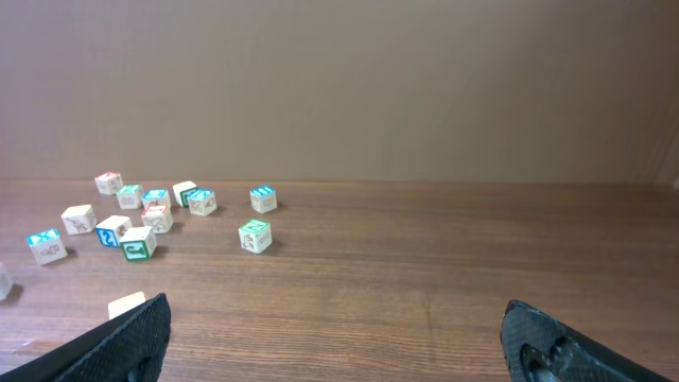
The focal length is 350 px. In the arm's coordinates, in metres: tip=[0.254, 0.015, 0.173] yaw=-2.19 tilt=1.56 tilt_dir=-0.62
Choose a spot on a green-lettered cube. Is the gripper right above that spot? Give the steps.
Green-lettered cube: at (138, 242)
Spot straight below the gripper: below the picture
Gap right in the picture ≈ -0.246 m
Gap up in the picture ≈ 0.276 m
Picture right, in the arm's axes = (cos(yaw), sin(yaw)) = (cos(-2.19), sin(-2.19)) = (-0.580, -0.814)
Picture up, in the arm's axes = (-sin(yaw), cos(yaw)) = (0.814, -0.580)
Move = gap right × picture right + gap up × picture up = -0.246 × (-0.580, -0.814) + 0.276 × (0.814, -0.580) = (0.367, 0.040) m
New position = tip + move = (0.254, 0.015) + (0.367, 0.040) = (0.621, 0.055) m
Length of the move = √(0.367² + 0.040²) = 0.369 m
Lined up (within 0.02 m)? 0.369 ≥ 0.02, so no
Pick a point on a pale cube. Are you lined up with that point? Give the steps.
Pale cube: at (256, 231)
Spot straight below the gripper: below the picture
Gap right in the picture ≈ -0.103 m
Gap up in the picture ≈ 0.289 m
Picture right, in the arm's axes = (cos(yaw), sin(yaw)) = (cos(-2.19), sin(-2.19)) = (-0.580, -0.814)
Picture up, in the arm's axes = (-sin(yaw), cos(yaw)) = (0.814, -0.580)
Move = gap right × picture right + gap up × picture up = -0.103 × (-0.580, -0.814) + 0.289 × (0.814, -0.580) = (0.295, -0.084) m
New position = tip + move = (0.254, 0.015) + (0.295, -0.084) = (0.549, -0.069) m
Length of the move = √(0.295² + (-0.084)²) = 0.307 m
Lined up (within 0.02 m)? 0.307 ≥ 0.02, so no
